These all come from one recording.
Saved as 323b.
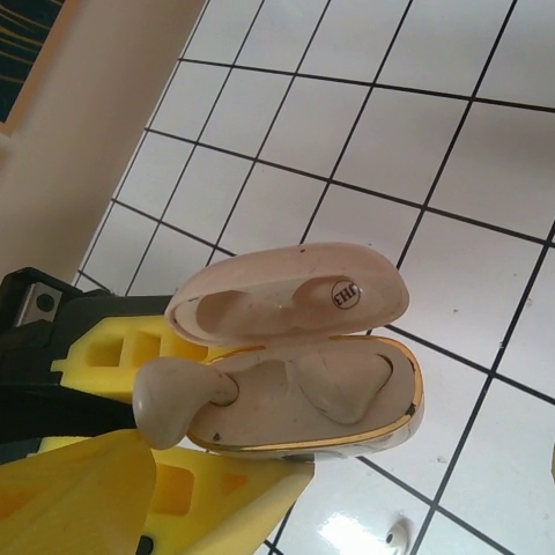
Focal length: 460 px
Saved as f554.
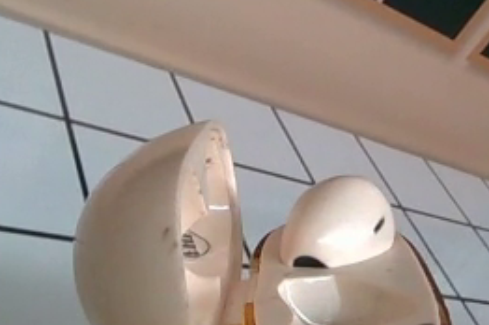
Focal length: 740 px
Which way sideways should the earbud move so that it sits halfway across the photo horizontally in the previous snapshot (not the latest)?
right
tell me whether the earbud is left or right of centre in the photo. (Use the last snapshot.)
right
